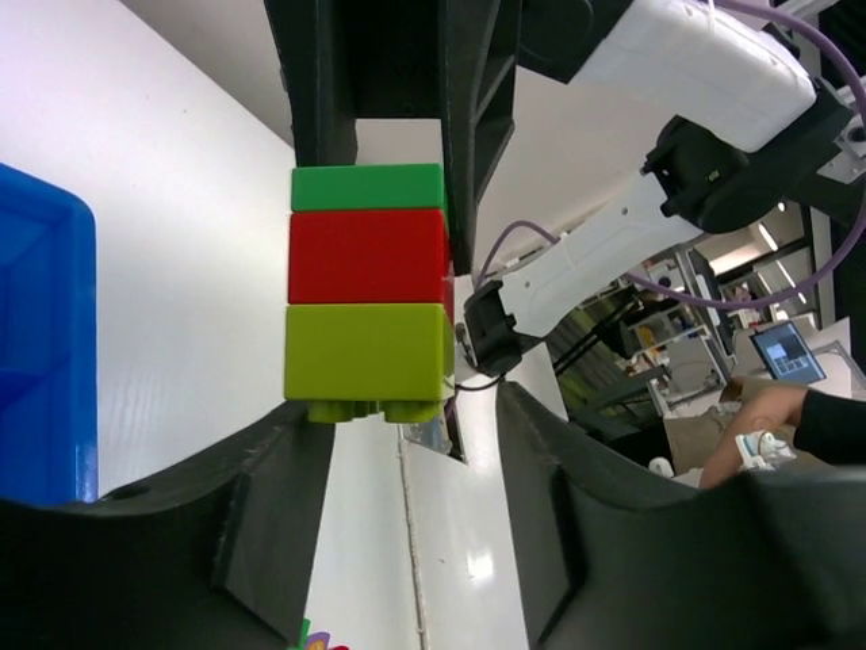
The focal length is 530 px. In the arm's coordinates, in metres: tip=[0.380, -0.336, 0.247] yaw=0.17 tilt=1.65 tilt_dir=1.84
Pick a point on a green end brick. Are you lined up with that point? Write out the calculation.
Green end brick: at (359, 186)
Spot straight below the gripper: (36, 602)
Error right in the image: about -0.055 m, ignoring height (the point only appears right of the landing spot because of the viewpoint)
Error up in the image: about 0.001 m
Image right, in the arm's axes = (cos(yaw), sin(yaw)) = (cos(0.17), sin(0.17)) = (0.986, 0.169)
Image up, in the arm's axes = (-sin(yaw), cos(yaw)) = (-0.169, 0.986)
Move = error right * image right + error up * image up = -0.055 * (0.986, 0.169) + 0.001 * (-0.169, 0.986) = (-0.054, -0.008) m
Target = tip + move = (0.380, -0.336) + (-0.054, -0.008) = (0.326, -0.344) m
Distance to move = sqrt((-0.054)^2 + (-0.008)^2) = 0.055 m
Lined up (within 0.02 m)? 0.055 >= 0.02, so no
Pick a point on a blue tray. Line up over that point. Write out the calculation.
Blue tray: at (46, 224)
Spot straight below the gripper: (36, 602)
Error right in the image: about -0.100 m
Error up in the image: about 0.137 m
Image right, in the arm's axes = (cos(yaw), sin(yaw)) = (cos(0.17), sin(0.17)) = (0.986, 0.169)
Image up, in the arm's axes = (-sin(yaw), cos(yaw)) = (-0.169, 0.986)
Move = error right * image right + error up * image up = -0.100 * (0.986, 0.169) + 0.137 * (-0.169, 0.986) = (-0.122, 0.118) m
Target = tip + move = (0.380, -0.336) + (-0.122, 0.118) = (0.258, -0.218) m
Distance to move = sqrt((-0.122)^2 + 0.118^2) = 0.170 m
Lined up to begin with (within 0.02 m)? 0.170 >= 0.02, so no
